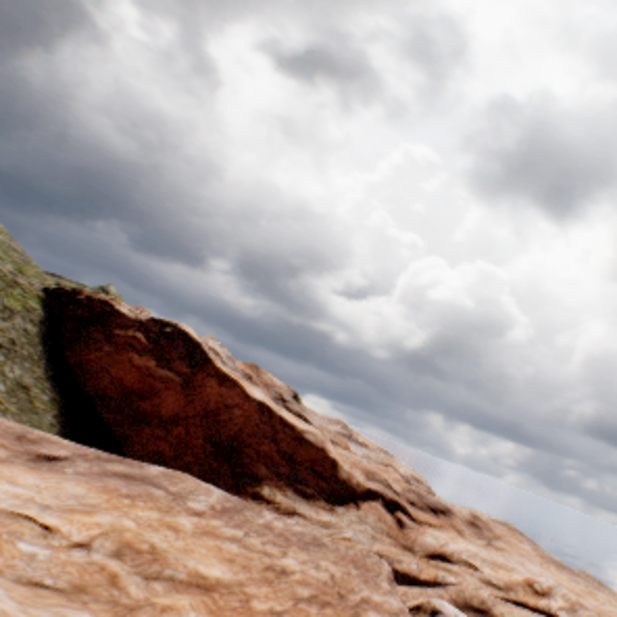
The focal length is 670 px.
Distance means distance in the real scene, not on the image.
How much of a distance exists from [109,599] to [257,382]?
41.6m

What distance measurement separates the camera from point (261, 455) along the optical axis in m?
43.6

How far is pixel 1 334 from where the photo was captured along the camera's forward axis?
4113 centimetres

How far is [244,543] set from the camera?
25.3 metres

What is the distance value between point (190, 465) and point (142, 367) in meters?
7.65

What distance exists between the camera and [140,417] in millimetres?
43409

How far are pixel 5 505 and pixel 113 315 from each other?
80.2ft

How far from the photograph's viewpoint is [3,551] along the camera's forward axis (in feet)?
66.2

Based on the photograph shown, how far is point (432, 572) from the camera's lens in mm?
35896

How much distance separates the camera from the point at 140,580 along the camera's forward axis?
21.1 m

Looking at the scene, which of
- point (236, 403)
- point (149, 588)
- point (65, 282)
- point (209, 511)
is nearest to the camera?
point (149, 588)

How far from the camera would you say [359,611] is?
2224cm

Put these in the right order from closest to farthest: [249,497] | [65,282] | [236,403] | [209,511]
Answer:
[209,511]
[249,497]
[236,403]
[65,282]

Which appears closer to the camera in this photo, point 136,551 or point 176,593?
point 176,593

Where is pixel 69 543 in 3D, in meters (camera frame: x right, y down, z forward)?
(-7.16, 7.31, 22.19)

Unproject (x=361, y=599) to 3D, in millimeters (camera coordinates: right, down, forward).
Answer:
(1976, 10069, 23059)

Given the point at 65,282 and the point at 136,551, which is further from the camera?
the point at 65,282

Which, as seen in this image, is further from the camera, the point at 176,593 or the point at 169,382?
the point at 169,382

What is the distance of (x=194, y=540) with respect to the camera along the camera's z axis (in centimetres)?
2438

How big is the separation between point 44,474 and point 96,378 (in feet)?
58.1

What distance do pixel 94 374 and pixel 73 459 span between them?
632 inches

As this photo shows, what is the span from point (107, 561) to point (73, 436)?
1911cm

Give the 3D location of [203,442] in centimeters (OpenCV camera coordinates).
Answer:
(-593, 811, 4143)
